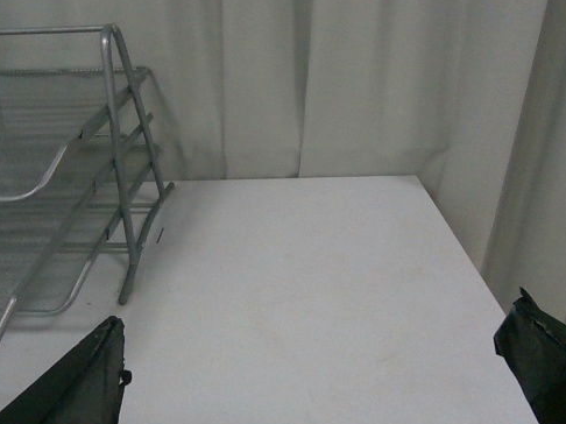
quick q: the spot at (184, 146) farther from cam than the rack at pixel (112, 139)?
Yes
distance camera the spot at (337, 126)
68.3 cm
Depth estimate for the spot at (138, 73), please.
60.0 cm
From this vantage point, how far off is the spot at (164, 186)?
70.2 cm
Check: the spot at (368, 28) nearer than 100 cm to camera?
Yes
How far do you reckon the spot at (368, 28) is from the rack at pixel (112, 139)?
35.8 cm
